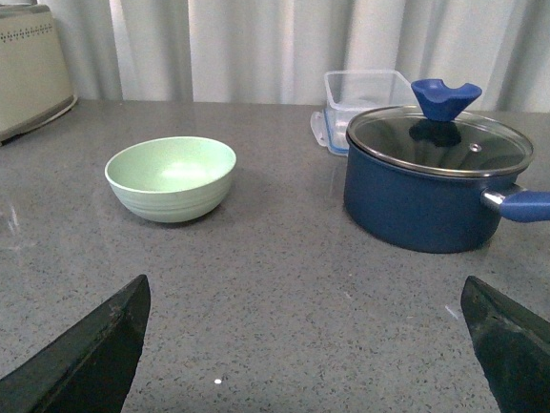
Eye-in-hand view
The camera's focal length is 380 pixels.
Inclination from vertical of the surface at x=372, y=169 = 7°
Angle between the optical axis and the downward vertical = 58°
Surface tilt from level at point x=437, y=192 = 85°
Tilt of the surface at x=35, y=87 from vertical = 0°
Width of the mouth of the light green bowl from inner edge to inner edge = 12.8 cm
